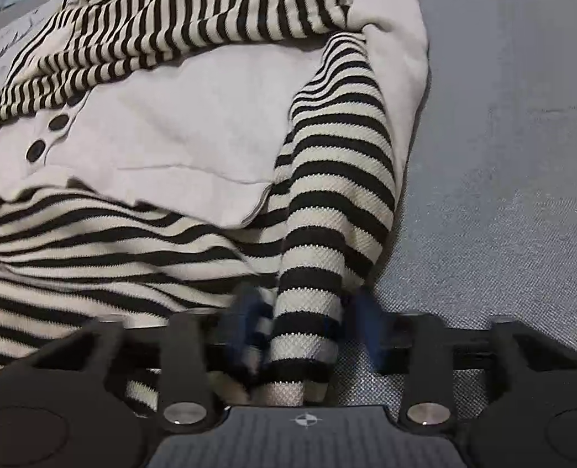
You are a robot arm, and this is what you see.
- Which of point (50,427) or point (305,33) is the shorter distance from the camera? Answer in a sentence.
- Weighing point (50,427) against point (305,33) for camera distance, the nearer is point (50,427).
- Which is farther from the spot the photo was taken from, point (88,251) or point (373,423)? Answer in a sentence.
- For point (88,251) versus point (373,423), the deeper object is point (88,251).
- Point (305,33) and point (566,108): distance? No need to be exact. Tell me briefly.
- Straight-line distance, point (305,33) to point (566,108): 19 centimetres.
- In this picture, how far from the camera is point (566,108)? No need to be exact. Answer in a sentence.
- From the viewpoint of this photo, point (566,108) is 20 centimetres away.
- Tell me how far into the scene point (256,115) sits, measured from the camera. No need to be exact. Answer in a sentence.
- The distance from the camera to point (256,115) comes out to 25 centimetres.
- How far away does point (165,88) sit from the point where this was shot? No need to be exact. Answer in a sentence.
- Measured from the camera, point (165,88) is 29 centimetres away.
